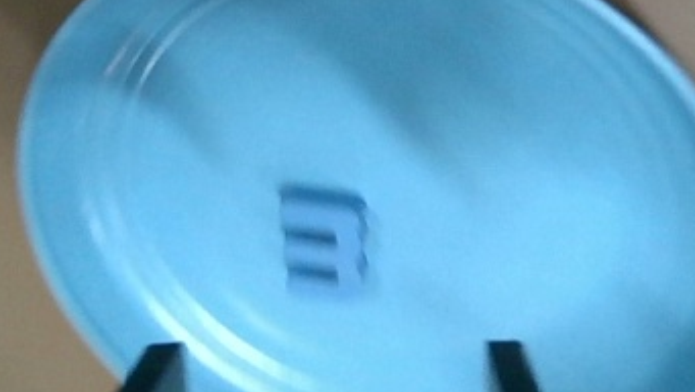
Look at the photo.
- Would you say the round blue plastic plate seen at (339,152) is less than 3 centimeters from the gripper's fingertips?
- no
